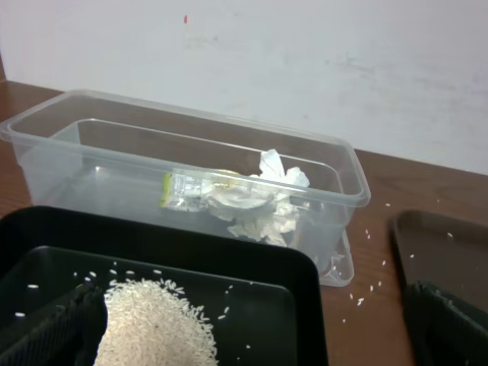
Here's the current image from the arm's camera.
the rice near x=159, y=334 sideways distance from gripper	70mm to the left.
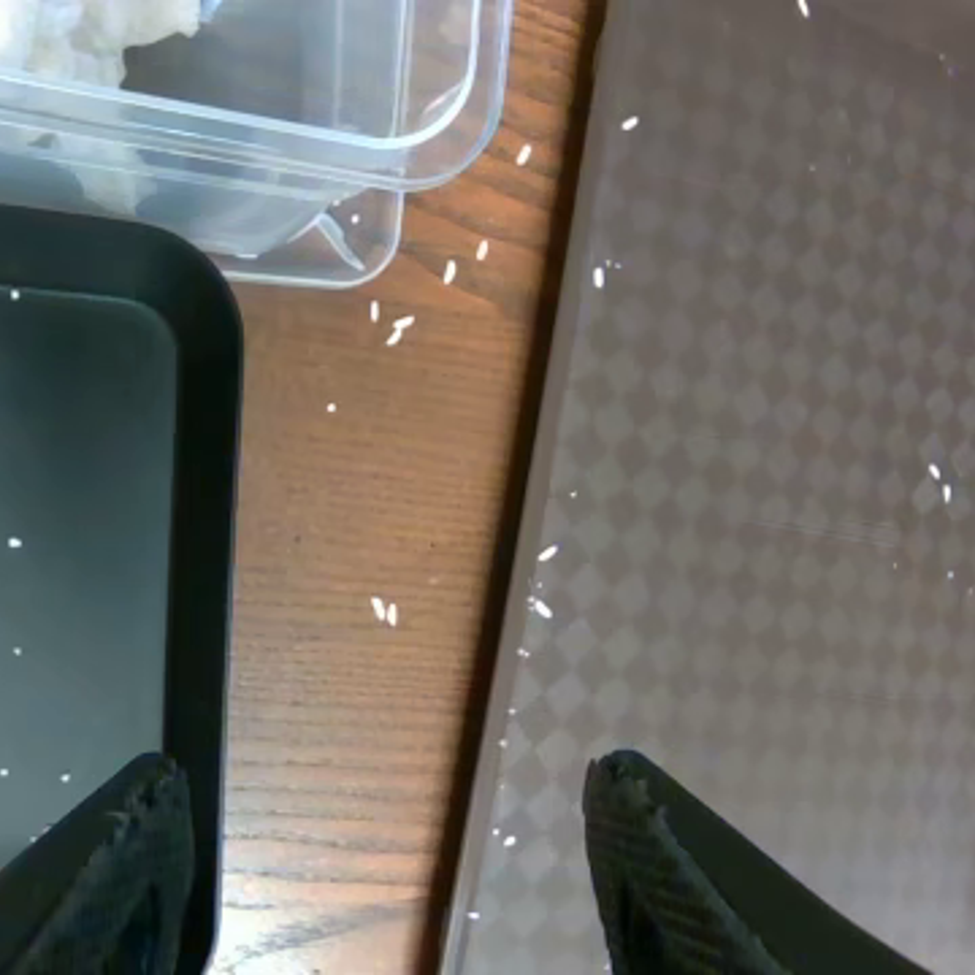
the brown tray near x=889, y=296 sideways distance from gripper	187mm to the right.
